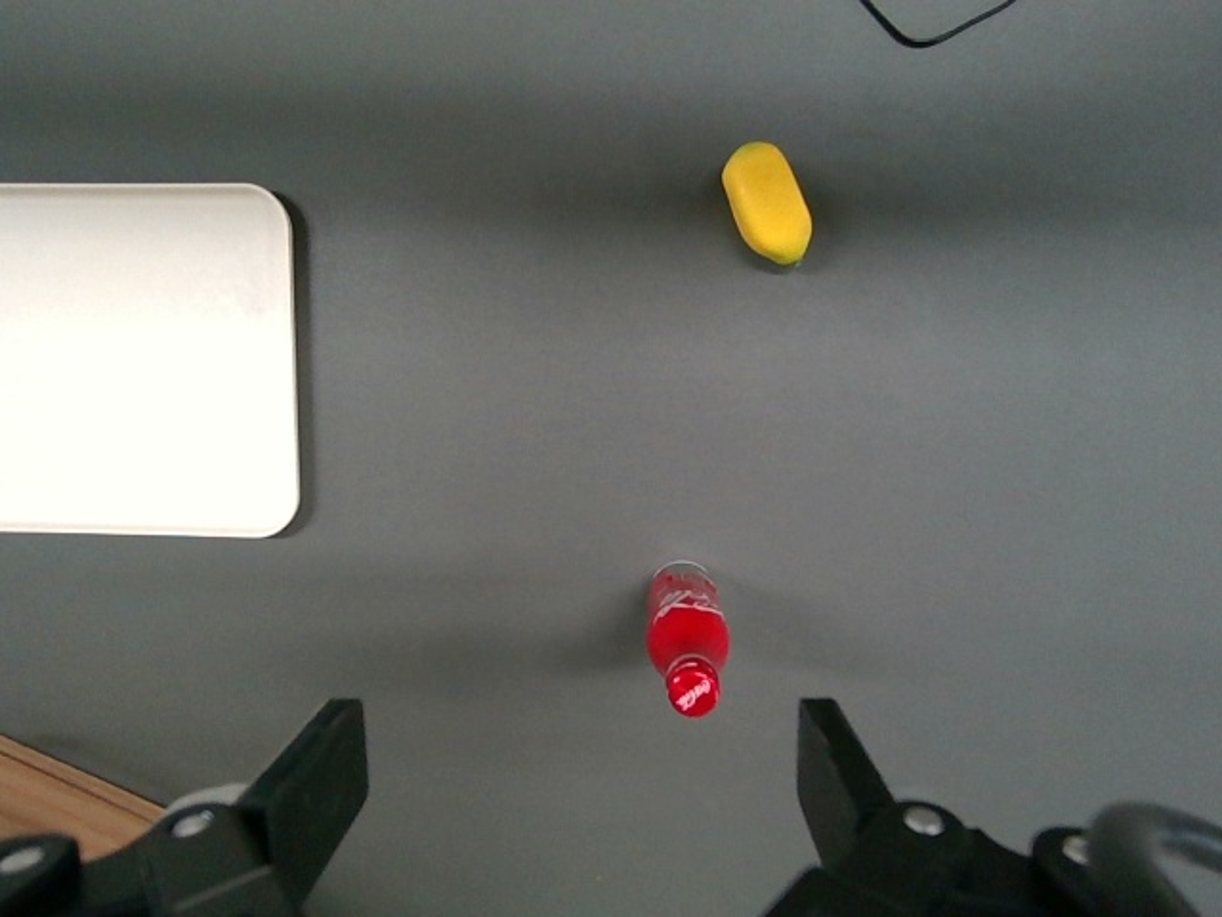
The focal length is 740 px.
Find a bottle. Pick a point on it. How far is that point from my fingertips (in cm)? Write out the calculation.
Where the fingertips would meet: at (573, 712), depth ≈ 15.5 cm
Bottle: at (690, 635), depth ≈ 43.1 cm
Ahead = object depth − fingertip depth = 43.1 − 15.5 = 27.6 cm
Right of the fingertips ≈ 5.1 cm
Down from the fingertips ≈ 5.0 cm
Total distance = √(ahead² + right² + down²) = √(27.6² + 5.1² + 5.0²) = 28.5 cm
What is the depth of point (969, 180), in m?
0.534
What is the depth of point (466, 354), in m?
0.557
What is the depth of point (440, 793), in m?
0.589
